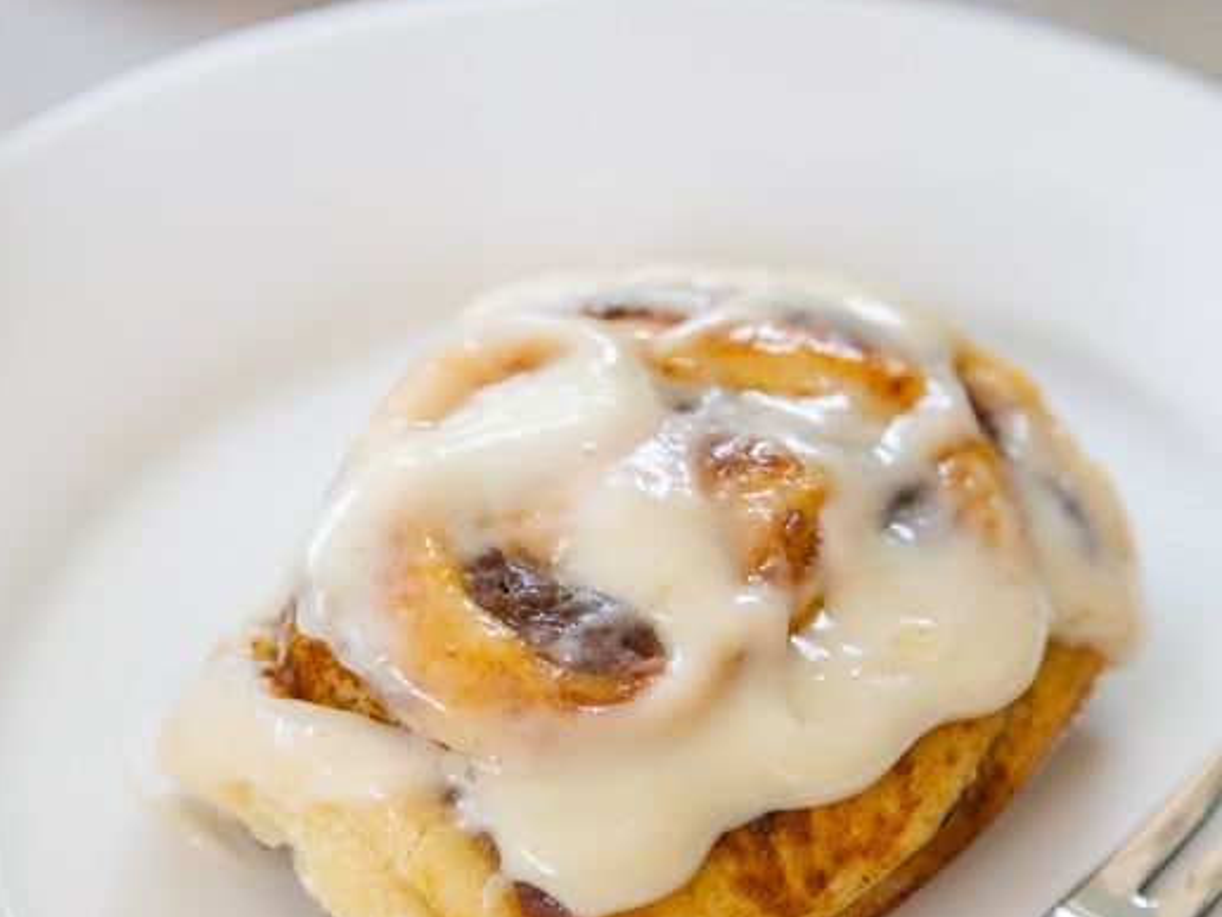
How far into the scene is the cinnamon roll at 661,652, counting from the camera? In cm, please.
33.8

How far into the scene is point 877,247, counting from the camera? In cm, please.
41.8

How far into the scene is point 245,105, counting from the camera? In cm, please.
42.1

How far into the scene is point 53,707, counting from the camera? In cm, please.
37.4

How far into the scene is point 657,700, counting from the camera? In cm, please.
33.4

